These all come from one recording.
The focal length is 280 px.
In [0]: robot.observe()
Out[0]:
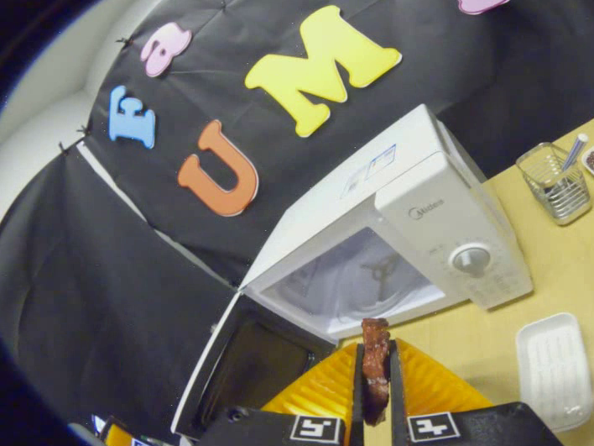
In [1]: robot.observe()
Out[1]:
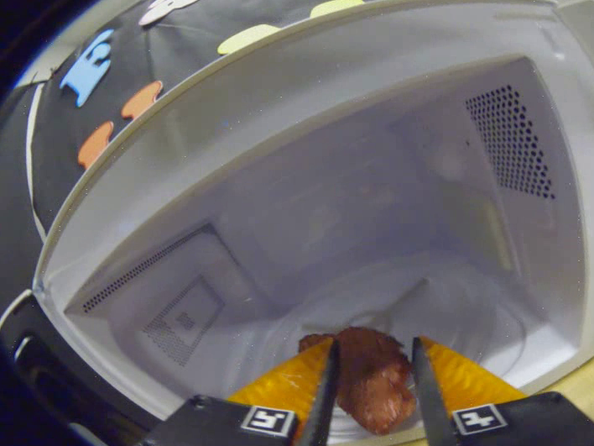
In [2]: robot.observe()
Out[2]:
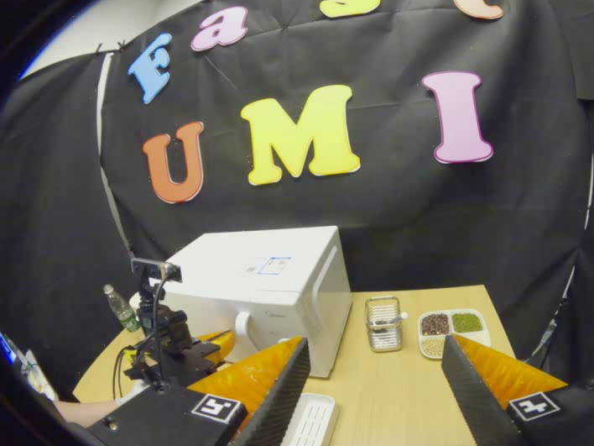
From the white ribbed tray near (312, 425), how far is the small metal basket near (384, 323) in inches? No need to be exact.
12 inches
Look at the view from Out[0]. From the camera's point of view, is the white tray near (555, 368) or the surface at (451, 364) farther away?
The surface at (451, 364)
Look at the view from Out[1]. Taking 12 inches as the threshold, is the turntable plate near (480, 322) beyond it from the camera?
No
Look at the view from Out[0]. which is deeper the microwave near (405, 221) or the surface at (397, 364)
The microwave near (405, 221)
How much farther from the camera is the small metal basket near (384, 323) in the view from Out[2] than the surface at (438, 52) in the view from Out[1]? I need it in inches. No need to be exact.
19 inches
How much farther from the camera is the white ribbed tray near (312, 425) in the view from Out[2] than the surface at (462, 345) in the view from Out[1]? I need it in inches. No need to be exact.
8 inches
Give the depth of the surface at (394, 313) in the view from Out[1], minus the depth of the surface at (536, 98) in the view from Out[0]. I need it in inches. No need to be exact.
-7 inches
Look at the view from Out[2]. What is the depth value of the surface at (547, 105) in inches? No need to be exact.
18 inches
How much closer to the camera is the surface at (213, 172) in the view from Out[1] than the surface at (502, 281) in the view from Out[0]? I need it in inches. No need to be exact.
6 inches
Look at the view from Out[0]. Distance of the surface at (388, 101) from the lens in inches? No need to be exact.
23 inches
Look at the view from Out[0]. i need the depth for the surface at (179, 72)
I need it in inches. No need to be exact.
28 inches
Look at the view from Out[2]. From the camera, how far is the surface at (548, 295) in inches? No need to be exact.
25 inches
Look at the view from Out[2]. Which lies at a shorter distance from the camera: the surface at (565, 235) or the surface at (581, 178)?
The surface at (581, 178)
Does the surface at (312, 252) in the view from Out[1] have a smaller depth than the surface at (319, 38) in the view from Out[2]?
Yes
